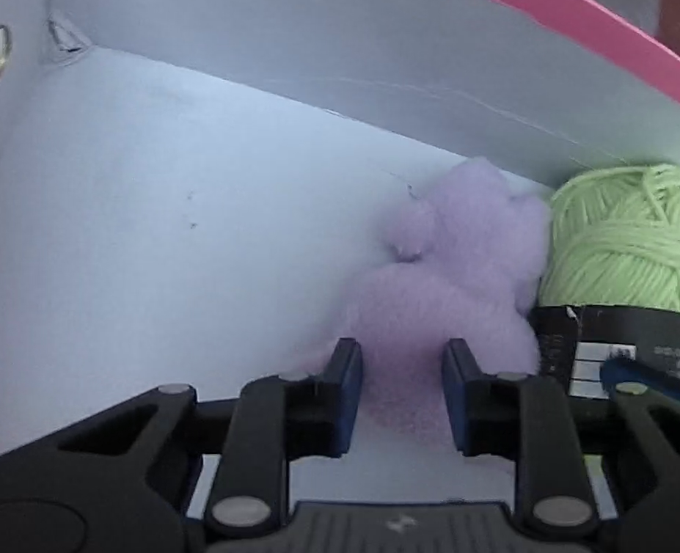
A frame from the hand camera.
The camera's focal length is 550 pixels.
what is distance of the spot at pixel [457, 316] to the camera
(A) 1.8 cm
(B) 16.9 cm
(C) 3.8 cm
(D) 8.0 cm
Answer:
B
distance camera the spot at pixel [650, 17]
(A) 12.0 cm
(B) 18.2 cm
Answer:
B
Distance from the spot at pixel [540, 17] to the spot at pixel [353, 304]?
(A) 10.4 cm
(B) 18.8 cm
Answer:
A
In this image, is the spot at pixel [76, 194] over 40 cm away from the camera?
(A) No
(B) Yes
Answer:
A
